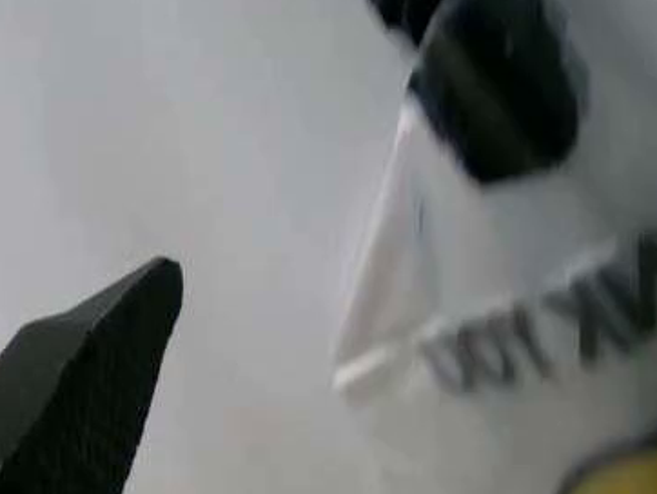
Q1. Distance of the spot at pixel (342, 109) from the lens? Answer in centimeters.
A1. 26.6 cm.

Q2. Would you say the spot at pixel (207, 375) sits under 100 cm away from the camera?
A2. yes

Q3. Tell me whether the spot at pixel (334, 295) is closer to the camera than the spot at pixel (334, 454).
A3. yes

Q4. Give the depth of the spot at pixel (416, 326) relative to the camera. Answer in centimeters.
A4. I'd say 25.9 cm.

